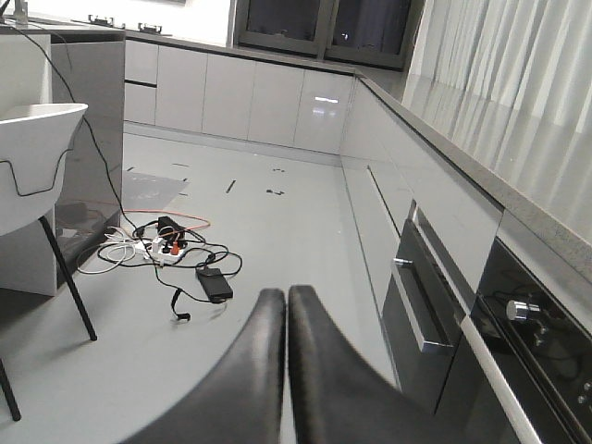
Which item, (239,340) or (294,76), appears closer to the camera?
(239,340)

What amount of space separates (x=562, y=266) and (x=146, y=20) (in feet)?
13.860

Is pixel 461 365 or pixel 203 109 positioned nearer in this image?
pixel 461 365

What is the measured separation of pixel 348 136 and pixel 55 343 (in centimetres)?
264.7

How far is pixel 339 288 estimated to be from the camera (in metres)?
2.034

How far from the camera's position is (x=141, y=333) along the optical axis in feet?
5.140

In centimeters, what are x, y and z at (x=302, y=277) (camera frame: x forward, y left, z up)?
(207.4, -8.1, -34.4)

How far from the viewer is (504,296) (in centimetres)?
79.0

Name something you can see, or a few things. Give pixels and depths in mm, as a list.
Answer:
- floor (277, 231): 2498 mm

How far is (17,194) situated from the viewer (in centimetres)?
110.5

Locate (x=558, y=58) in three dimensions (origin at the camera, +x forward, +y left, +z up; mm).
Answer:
(1884, -1118, 589)

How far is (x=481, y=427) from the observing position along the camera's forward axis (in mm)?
818

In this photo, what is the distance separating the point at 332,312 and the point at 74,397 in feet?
3.171

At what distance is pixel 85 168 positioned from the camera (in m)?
1.811

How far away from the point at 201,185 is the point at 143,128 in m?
1.268

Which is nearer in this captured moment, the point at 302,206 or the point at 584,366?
the point at 584,366

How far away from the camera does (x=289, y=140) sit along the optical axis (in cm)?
393.8

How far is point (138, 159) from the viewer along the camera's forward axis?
3.329 m
